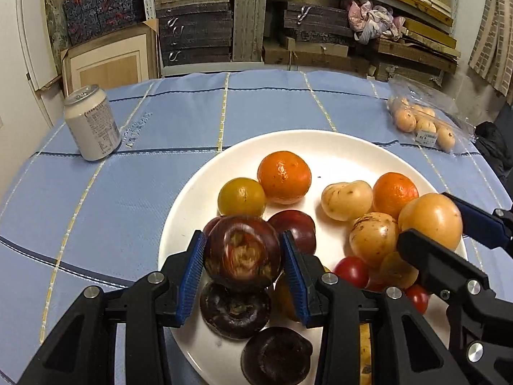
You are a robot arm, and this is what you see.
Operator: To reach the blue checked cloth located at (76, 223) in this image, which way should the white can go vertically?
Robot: Down.
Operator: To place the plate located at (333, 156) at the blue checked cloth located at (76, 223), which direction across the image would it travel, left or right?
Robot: Left.
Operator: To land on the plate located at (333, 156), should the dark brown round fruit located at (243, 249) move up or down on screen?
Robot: Up.
